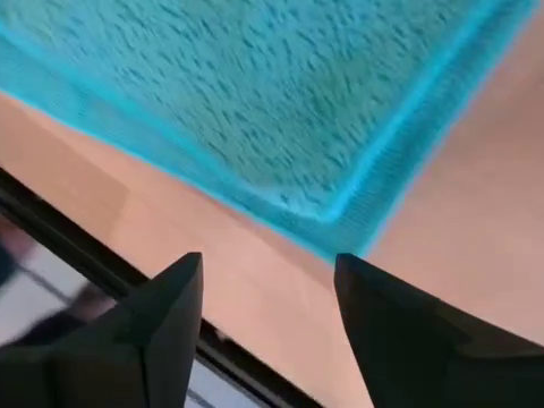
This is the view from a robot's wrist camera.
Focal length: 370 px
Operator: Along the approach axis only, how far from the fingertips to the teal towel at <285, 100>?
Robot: 2.9 cm
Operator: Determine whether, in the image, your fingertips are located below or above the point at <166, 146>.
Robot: below
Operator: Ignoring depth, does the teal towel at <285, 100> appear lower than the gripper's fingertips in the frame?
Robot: no
